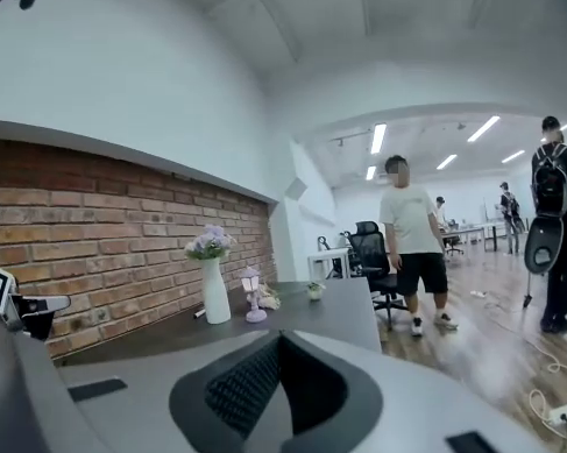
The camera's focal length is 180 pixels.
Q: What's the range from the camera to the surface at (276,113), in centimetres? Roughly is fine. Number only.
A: 181
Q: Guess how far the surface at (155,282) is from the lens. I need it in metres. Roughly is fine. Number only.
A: 0.62
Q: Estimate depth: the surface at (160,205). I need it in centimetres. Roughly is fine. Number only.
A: 72
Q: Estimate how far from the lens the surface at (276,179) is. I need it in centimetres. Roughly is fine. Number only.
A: 172
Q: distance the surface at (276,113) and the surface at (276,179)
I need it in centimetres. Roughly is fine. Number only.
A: 81
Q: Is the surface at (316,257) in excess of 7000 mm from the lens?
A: No.
